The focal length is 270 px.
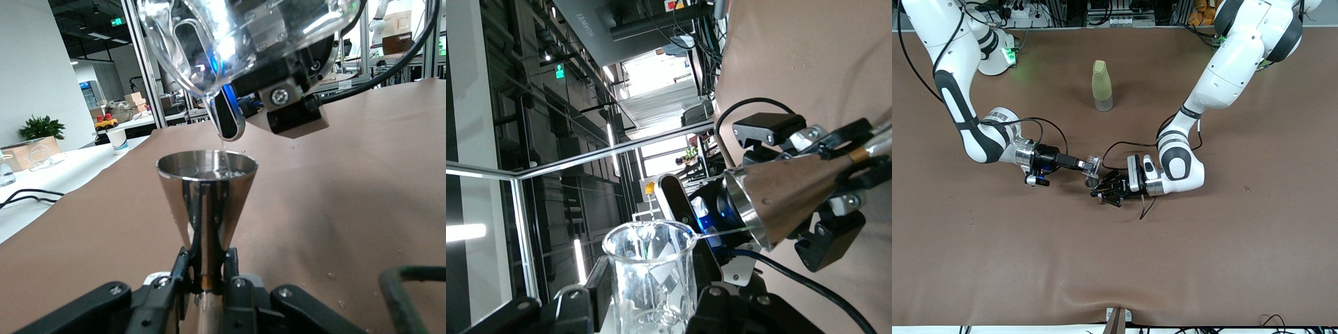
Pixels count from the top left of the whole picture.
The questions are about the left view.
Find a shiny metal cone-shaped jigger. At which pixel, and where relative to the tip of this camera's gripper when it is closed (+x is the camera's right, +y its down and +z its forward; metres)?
(205, 192), offset (0.003, -0.054, -0.061)

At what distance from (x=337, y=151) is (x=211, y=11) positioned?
45.0 centimetres

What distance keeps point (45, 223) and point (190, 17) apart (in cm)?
49.5

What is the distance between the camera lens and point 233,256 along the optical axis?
149 millimetres

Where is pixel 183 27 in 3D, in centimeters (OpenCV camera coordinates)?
(-2.6, -8.9, 16.7)

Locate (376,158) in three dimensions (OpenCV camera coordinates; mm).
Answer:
(263, -19, 466)

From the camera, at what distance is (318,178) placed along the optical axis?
1.453 ft

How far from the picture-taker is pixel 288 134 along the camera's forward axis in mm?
240

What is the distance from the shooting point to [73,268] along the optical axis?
34.2 centimetres

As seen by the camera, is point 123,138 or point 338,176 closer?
point 338,176

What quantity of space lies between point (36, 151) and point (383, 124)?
1.302 meters

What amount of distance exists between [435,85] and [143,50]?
1126mm

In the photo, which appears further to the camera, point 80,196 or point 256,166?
point 80,196

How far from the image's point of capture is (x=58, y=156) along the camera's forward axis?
118.8cm

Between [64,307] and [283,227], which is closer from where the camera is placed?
[64,307]

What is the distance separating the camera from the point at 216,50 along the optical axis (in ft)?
0.547

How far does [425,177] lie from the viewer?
37.6cm

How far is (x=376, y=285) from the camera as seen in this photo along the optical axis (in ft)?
0.737
